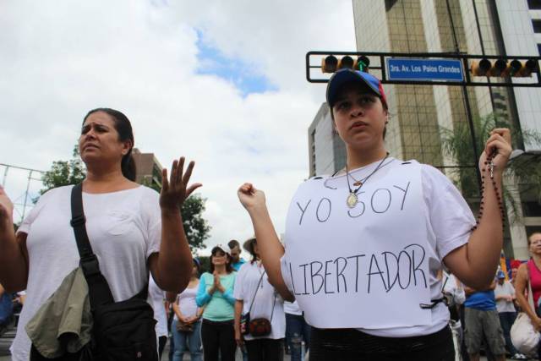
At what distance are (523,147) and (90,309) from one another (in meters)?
27.6

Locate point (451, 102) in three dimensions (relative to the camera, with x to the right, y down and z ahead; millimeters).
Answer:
(13826, -5930, 33781)

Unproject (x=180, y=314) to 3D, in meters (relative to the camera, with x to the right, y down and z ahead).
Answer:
(-1.41, 2.10, 6.92)

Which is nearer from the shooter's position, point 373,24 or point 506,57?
point 506,57

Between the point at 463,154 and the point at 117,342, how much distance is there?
22581 mm

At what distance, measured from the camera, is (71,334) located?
1625mm

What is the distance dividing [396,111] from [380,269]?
44878 mm

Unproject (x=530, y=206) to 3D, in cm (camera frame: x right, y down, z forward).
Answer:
(1777, 179, 3028)

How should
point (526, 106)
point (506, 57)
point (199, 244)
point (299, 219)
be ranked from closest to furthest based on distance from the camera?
1. point (299, 219)
2. point (506, 57)
3. point (526, 106)
4. point (199, 244)

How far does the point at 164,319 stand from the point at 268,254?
3.08 metres

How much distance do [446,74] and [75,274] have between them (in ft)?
31.6

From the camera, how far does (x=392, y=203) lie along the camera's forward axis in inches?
60.5

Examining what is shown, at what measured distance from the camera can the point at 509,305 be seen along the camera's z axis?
29.2 feet

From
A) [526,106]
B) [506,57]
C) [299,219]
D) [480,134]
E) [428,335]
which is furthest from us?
[526,106]

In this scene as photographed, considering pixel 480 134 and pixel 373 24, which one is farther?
pixel 373 24

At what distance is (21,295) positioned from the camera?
307 inches

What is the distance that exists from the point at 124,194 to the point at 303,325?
5355 mm

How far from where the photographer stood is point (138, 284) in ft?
6.37

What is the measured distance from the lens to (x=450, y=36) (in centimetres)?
3628

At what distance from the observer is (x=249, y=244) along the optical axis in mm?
6355

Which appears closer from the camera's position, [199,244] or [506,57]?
[506,57]

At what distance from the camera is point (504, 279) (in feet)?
29.6

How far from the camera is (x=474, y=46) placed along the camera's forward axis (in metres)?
31.5
